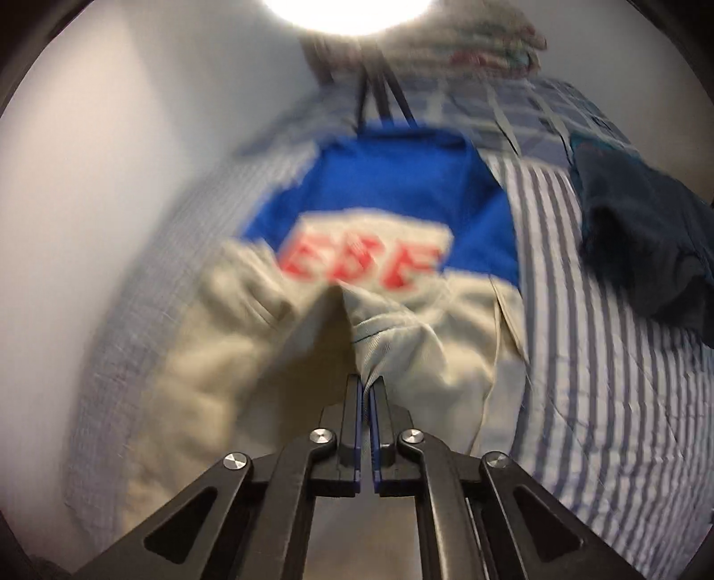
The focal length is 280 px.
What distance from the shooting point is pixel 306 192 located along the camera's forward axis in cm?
31.2

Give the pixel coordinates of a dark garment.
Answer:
(638,250)

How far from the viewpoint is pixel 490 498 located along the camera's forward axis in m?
0.051

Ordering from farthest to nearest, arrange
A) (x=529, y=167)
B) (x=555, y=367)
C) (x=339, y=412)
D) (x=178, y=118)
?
(x=178, y=118), (x=529, y=167), (x=555, y=367), (x=339, y=412)

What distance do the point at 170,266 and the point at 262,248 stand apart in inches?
7.33

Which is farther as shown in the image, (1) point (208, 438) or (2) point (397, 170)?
(2) point (397, 170)

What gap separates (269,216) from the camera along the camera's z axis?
0.291 metres

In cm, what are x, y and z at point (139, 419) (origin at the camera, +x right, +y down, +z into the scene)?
(-23.1, 11.9, 20.6)

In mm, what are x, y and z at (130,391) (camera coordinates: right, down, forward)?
(-271, 101, 236)

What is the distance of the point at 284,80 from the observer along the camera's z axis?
57.9 centimetres

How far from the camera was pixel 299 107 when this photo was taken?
0.595 metres

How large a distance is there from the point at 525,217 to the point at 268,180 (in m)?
0.348

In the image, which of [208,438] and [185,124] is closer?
[208,438]

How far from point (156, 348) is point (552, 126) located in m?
0.758

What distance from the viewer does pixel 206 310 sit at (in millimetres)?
231

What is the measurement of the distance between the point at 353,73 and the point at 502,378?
97.0 centimetres

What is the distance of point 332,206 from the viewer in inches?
11.52

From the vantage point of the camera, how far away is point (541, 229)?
225 millimetres
